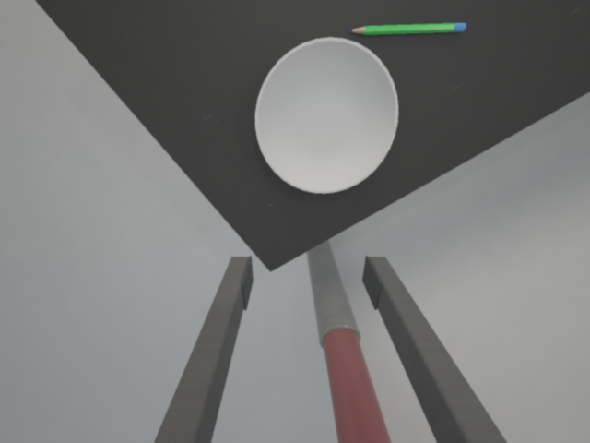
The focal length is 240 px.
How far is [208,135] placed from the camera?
347 millimetres

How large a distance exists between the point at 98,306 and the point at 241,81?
164.4 cm

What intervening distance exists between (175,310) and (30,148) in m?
1.008

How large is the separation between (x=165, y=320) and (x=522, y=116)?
1.729 meters

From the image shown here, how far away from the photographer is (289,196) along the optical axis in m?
0.391

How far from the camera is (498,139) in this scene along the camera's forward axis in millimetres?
365

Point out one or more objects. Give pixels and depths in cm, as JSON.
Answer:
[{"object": "pencil", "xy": [410, 29], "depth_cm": 29.6}, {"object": "bowl", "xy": [326, 114], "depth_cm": 33.7}]

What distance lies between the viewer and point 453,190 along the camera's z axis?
873mm

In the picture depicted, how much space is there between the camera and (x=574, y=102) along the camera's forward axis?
2.859 ft

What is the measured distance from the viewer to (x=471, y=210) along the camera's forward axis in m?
0.750

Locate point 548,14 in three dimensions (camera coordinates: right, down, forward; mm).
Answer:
(316, -259, 301)

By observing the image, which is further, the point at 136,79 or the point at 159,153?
the point at 159,153

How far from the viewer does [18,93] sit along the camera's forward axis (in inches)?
36.36

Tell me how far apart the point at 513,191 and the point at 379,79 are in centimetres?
69.3

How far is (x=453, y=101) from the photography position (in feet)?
1.114

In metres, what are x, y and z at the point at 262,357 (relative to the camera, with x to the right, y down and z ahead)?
(-0.220, 0.915, 1.621)

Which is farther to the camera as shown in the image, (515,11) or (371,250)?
(371,250)

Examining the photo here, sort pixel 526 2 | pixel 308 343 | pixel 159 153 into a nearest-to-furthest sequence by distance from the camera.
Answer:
pixel 526 2 < pixel 159 153 < pixel 308 343
